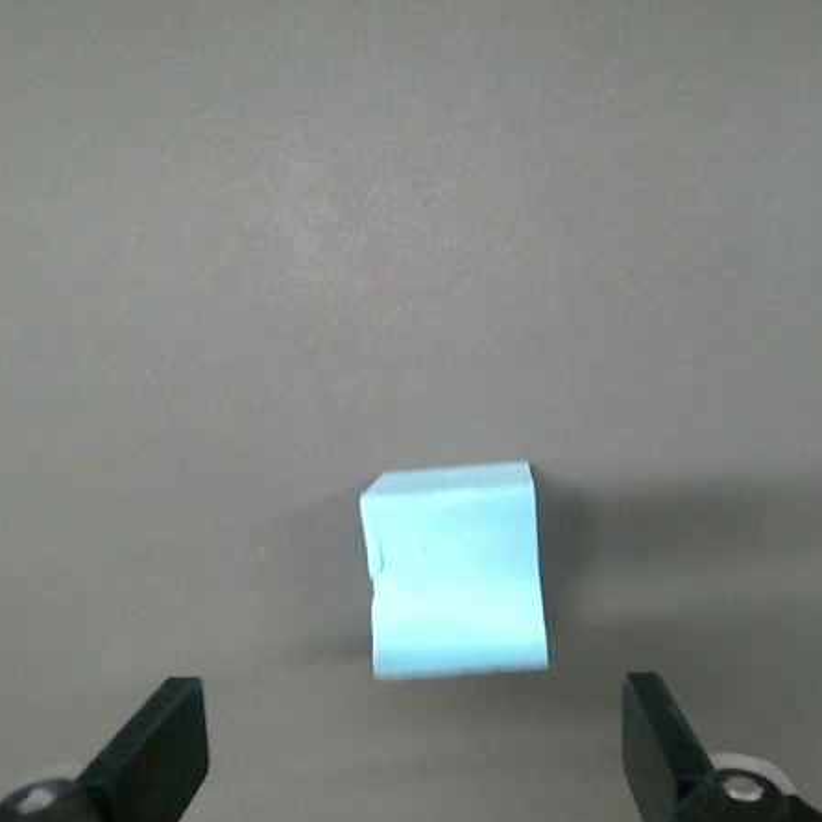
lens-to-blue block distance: 0.225 m
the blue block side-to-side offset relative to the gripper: right: 0.008 m
